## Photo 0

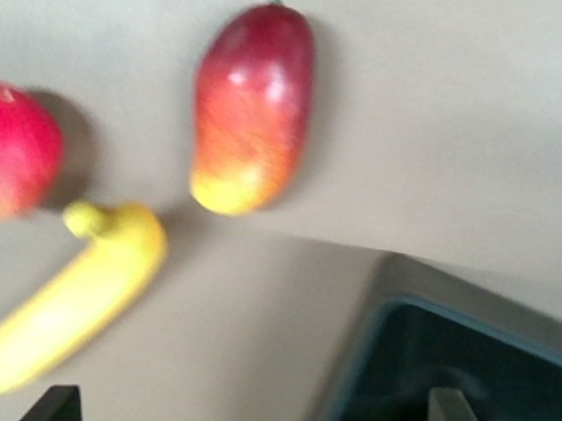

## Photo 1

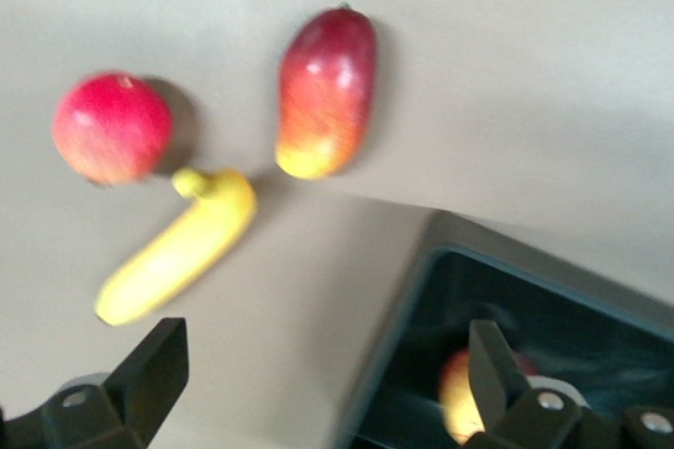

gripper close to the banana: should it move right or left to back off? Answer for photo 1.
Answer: Right
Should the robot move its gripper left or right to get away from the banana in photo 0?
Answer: Right
